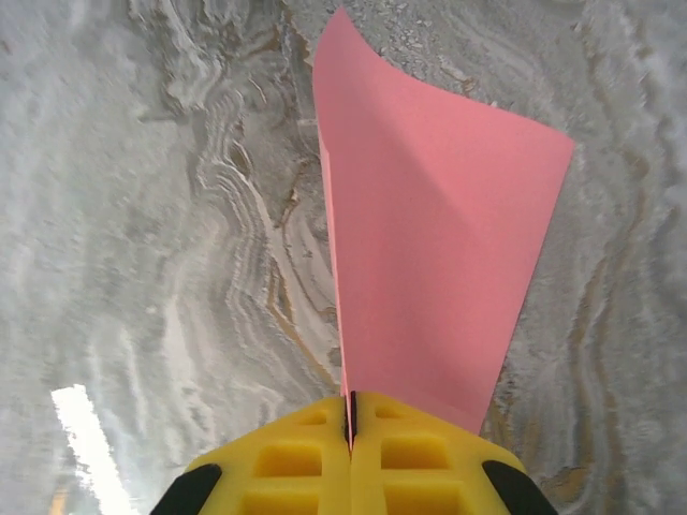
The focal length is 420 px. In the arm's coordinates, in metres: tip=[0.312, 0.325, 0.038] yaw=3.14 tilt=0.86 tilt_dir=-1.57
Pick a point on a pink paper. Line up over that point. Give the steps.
Pink paper: at (442, 181)
Going straight down, the gripper lands at: (350, 421)
Error right in the picture: about 0.031 m
Error up in the picture: about 0.071 m
Picture right, in the arm's axes = (cos(yaw), sin(yaw)) = (cos(3.14), sin(3.14)) = (-1.000, 0.002)
Picture up, in the arm's axes = (-sin(yaw), cos(yaw)) = (-0.002, -1.000)
Move = error right * picture right + error up * picture up = 0.031 * (-1.000, 0.002) + 0.071 * (-0.002, -1.000) = (-0.031, -0.071) m
Target = tip + move = (0.312, 0.325) + (-0.031, -0.071) = (0.281, 0.254) m
Length of the move = sqrt((-0.031)^2 + (-0.071)^2) = 0.077 m
Lined up before moving (within 0.02 m)? 0.077 >= 0.02, so no
